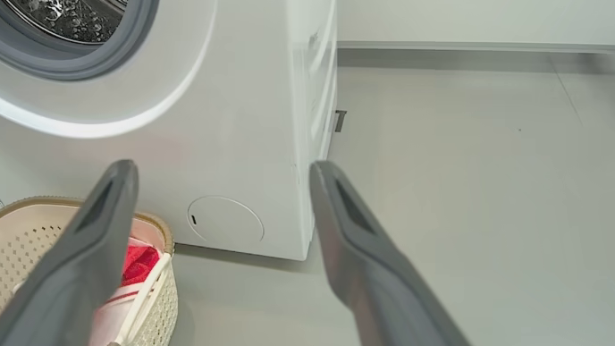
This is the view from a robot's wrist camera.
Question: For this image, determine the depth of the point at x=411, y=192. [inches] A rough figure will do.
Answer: 29 in

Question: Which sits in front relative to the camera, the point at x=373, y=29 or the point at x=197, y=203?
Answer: the point at x=197, y=203

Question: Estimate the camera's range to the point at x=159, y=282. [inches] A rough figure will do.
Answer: 17 in

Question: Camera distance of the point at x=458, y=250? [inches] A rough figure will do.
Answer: 26 in

